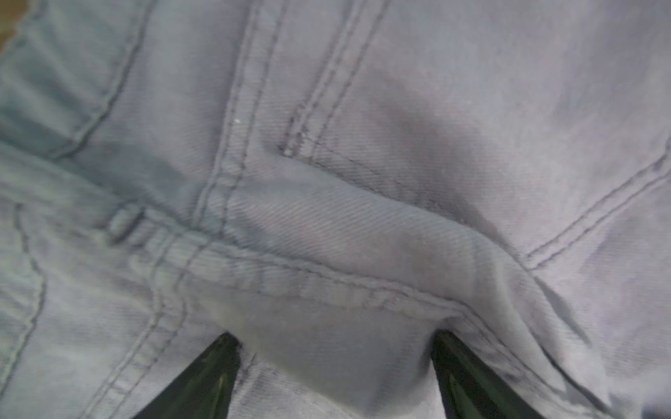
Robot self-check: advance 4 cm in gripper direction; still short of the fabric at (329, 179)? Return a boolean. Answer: False
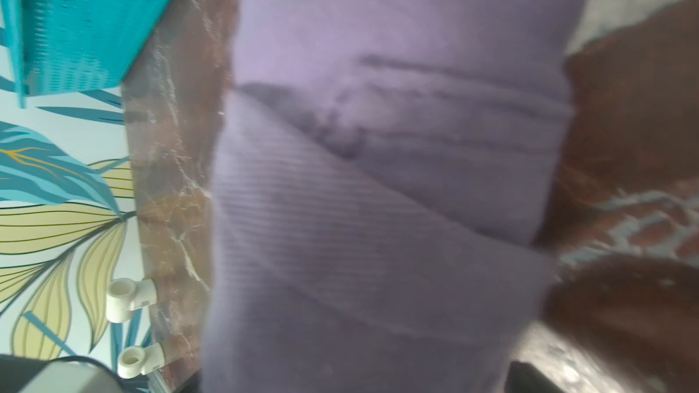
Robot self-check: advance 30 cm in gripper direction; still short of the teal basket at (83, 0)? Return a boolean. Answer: False
